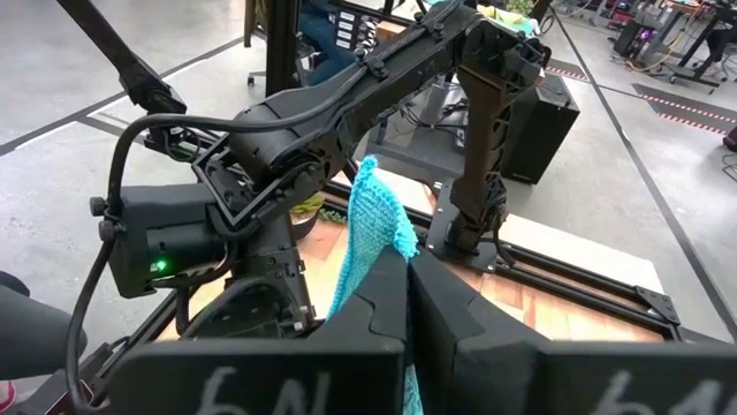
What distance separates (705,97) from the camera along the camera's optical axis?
4.541 meters

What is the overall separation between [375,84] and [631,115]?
14.703 feet

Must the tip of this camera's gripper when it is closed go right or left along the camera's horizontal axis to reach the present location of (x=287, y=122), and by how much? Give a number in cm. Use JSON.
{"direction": "left", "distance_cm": 6.7}

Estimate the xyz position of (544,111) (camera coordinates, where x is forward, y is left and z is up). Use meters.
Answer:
(2.194, -1.036, 0.572)

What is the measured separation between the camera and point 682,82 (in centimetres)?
486.9

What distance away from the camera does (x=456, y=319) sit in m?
0.065

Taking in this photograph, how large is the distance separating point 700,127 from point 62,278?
539.2 centimetres

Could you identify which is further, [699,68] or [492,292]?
[699,68]

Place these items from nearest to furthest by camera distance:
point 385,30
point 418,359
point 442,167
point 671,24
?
point 418,359
point 385,30
point 442,167
point 671,24

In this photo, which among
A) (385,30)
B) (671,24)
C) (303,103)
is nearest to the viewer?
(303,103)

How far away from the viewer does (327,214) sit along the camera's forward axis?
0.685 meters

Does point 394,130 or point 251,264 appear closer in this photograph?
point 251,264

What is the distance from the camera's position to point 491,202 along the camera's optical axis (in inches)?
22.31

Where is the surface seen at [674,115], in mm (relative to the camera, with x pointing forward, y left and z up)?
(3931, -3254, 982)

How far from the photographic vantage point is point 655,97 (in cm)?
422.8

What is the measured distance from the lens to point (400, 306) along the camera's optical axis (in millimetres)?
70

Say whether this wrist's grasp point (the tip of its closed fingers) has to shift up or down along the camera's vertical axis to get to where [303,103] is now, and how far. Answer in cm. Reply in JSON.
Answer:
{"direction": "up", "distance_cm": 9.7}

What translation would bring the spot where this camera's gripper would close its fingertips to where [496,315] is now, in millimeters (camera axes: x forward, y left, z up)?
(-42, -13, -1)

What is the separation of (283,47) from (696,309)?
7.838 ft

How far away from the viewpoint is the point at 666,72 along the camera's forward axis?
4727 mm

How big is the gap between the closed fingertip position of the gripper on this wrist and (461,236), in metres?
0.556

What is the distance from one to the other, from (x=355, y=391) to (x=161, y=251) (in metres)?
0.249

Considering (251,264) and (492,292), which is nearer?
(251,264)

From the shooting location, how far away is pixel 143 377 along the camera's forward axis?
34 mm

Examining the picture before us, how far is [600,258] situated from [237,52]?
3.138 metres

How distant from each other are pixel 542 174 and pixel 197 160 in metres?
2.542

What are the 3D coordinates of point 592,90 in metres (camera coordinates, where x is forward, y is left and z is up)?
(4.048, -2.448, 1.286)
